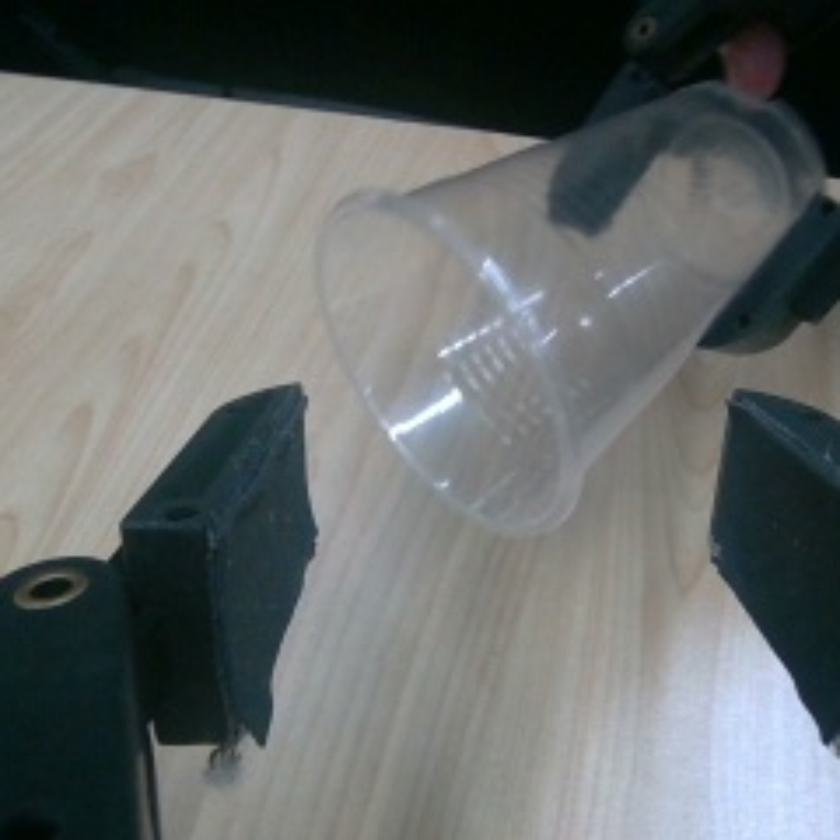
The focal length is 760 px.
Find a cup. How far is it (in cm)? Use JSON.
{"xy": [530, 281], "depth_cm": 11.3}
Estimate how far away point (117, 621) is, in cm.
6.7
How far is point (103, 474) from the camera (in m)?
0.267
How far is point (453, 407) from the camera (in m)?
0.165
